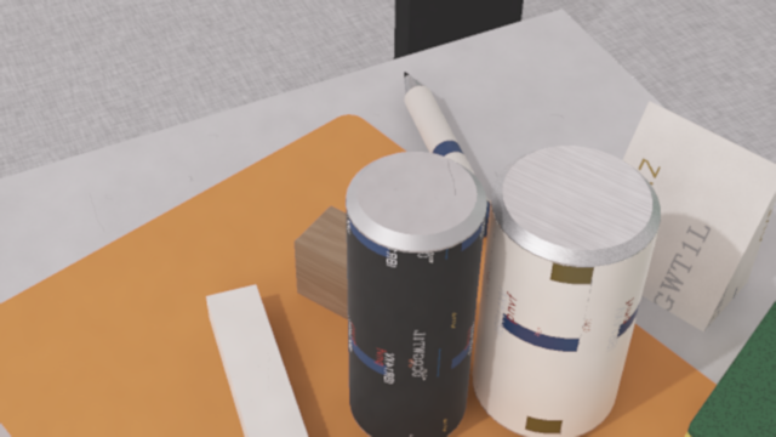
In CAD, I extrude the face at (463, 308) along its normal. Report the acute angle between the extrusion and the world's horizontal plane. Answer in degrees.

0°

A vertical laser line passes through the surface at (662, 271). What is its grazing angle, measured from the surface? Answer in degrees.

29°

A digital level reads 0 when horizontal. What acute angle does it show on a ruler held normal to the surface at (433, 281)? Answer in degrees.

0°

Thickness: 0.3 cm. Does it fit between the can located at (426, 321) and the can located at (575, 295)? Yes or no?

yes

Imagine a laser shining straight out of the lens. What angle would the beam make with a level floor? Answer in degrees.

45°

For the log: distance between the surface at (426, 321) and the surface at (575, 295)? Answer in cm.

5.8 cm

